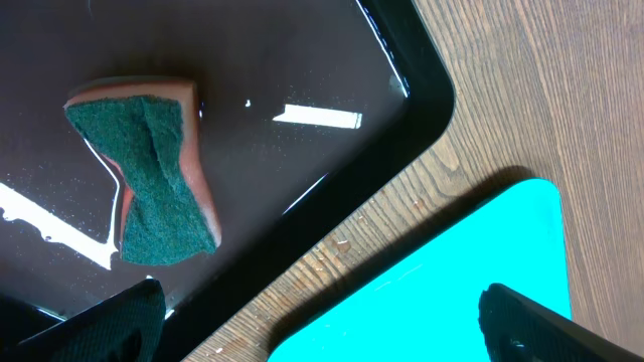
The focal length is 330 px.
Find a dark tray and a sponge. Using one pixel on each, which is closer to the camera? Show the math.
Dark tray: at (276, 53), depth ~ 17.7 cm
Sponge: at (133, 117), depth ~ 14.1 cm
Depths: 14.1 < 17.7
Answer: sponge
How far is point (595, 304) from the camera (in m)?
0.445
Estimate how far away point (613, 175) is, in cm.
33.7
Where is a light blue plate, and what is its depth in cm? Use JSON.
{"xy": [406, 320], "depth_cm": 31.3}
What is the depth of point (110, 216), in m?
0.183
